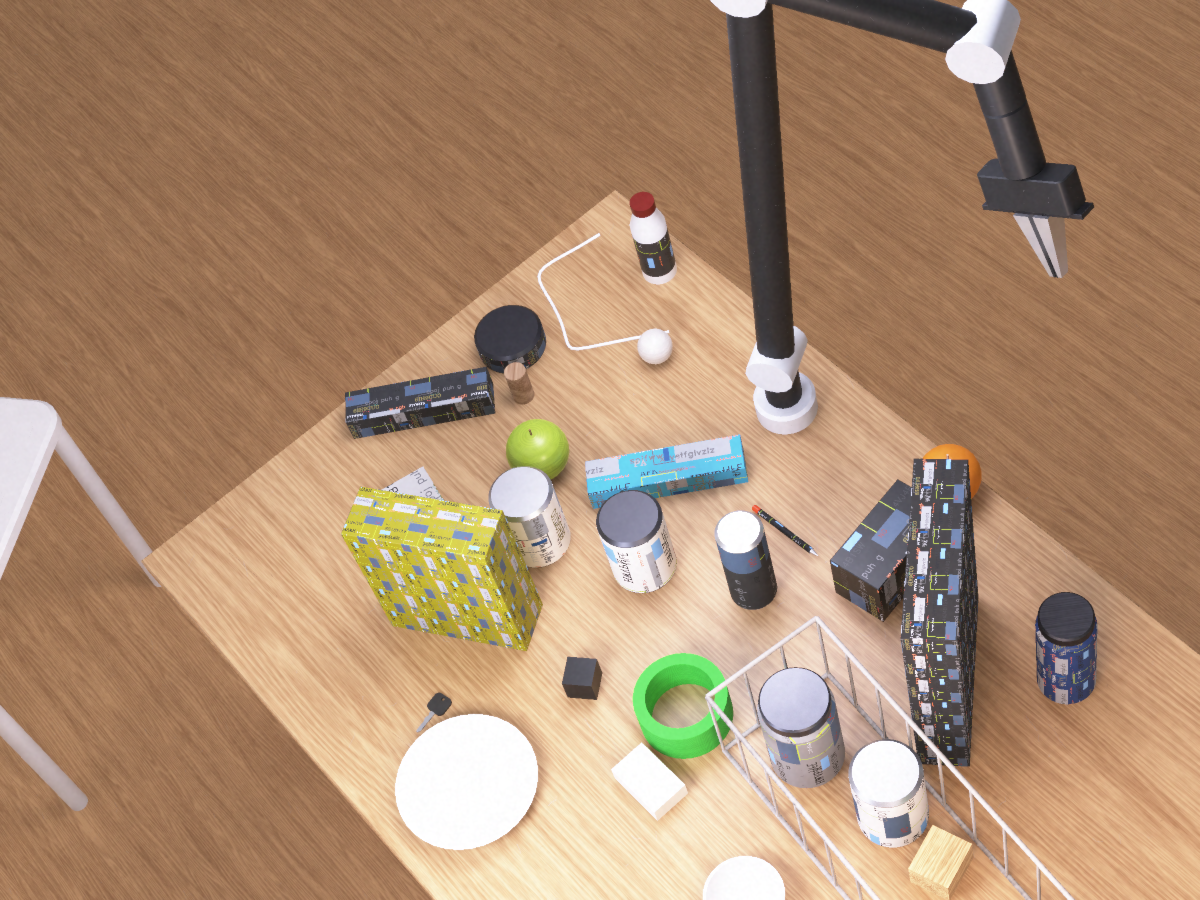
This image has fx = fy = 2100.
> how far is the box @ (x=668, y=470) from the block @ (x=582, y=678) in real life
0.9ft
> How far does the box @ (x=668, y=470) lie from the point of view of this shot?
7.9ft
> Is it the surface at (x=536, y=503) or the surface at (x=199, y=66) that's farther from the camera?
the surface at (x=199, y=66)
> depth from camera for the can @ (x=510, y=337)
8.4ft
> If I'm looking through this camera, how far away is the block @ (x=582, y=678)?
7.5ft
